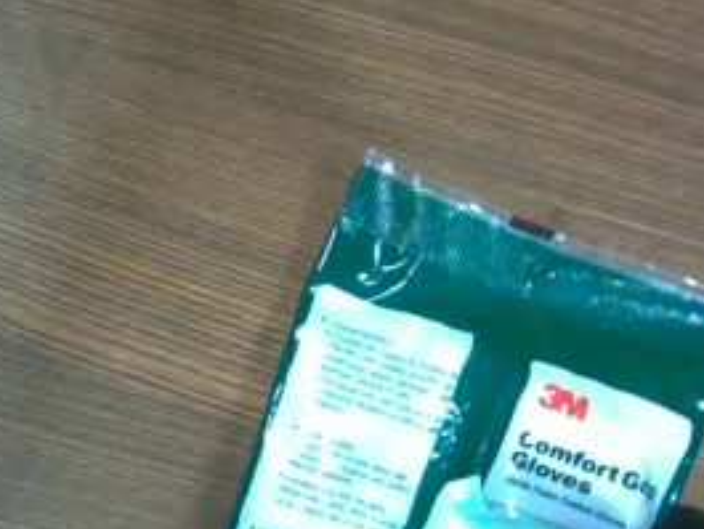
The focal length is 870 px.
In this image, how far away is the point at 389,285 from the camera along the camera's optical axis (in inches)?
11.09

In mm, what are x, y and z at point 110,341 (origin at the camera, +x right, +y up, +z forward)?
(-78, -25, 272)

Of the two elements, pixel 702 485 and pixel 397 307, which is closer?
pixel 397 307

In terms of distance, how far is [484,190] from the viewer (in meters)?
0.302

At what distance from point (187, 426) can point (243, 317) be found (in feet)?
0.130

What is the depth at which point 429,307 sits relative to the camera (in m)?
0.283

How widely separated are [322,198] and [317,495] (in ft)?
0.314

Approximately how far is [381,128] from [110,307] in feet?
0.354

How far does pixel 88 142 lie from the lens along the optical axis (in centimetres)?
27.4

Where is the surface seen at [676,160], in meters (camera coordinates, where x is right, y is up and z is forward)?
(0.108, 0.035, 0.317)

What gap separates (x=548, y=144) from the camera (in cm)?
30.8

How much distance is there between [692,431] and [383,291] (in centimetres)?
11.0

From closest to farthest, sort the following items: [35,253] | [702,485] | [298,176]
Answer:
[35,253] → [298,176] → [702,485]

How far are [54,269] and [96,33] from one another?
0.080 metres

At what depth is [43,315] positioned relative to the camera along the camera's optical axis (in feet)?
0.879

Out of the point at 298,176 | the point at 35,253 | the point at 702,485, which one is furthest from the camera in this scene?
the point at 702,485

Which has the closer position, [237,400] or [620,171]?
[237,400]

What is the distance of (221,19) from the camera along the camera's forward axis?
286 millimetres

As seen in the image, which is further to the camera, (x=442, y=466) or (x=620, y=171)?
(x=620, y=171)

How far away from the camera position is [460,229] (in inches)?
11.45

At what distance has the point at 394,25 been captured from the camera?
0.980 feet

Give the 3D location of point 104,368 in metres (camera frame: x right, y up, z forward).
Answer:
(-0.080, -0.034, 0.271)

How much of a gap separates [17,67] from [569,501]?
0.740 feet
